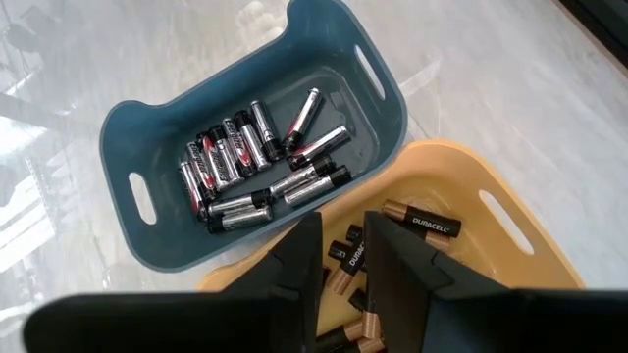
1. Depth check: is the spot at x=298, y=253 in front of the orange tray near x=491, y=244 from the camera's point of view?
Yep.
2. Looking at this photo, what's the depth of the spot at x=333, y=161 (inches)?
~7.9 in.
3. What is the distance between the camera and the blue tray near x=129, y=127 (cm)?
~19.0 cm.
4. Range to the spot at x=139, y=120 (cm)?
~19.4 cm.
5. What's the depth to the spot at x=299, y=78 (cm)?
~21.5 cm.
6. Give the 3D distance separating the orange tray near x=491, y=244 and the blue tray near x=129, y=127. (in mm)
~216 mm.
